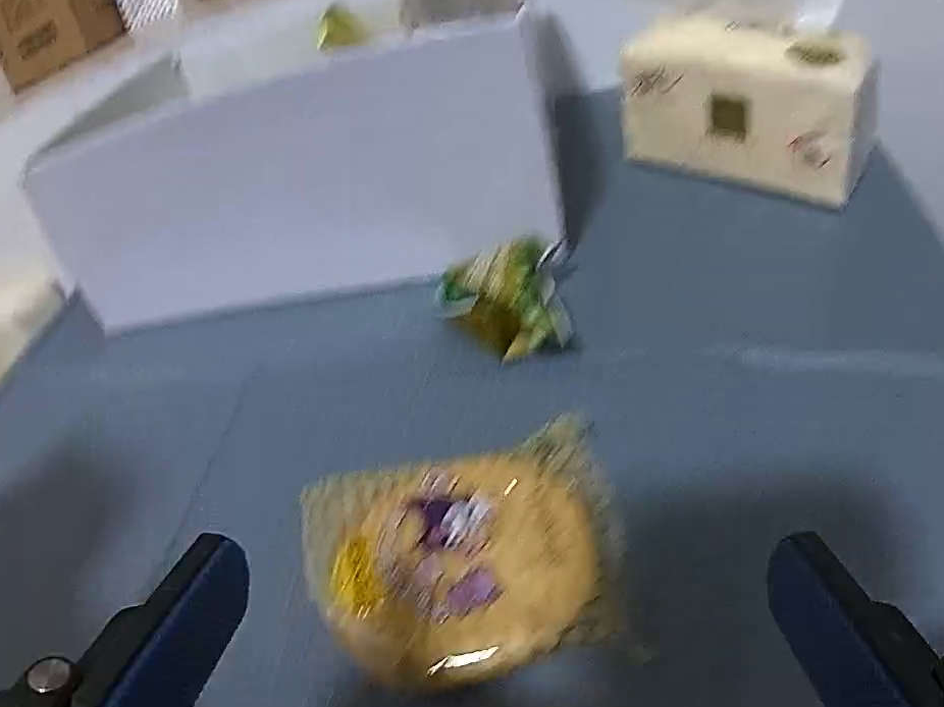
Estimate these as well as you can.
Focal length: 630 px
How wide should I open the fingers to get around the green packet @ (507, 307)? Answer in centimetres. 4.4cm
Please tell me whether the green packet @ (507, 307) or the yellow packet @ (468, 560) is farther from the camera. the green packet
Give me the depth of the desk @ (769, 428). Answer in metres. 0.205m
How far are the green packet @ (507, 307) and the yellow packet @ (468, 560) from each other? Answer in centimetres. 9.8cm
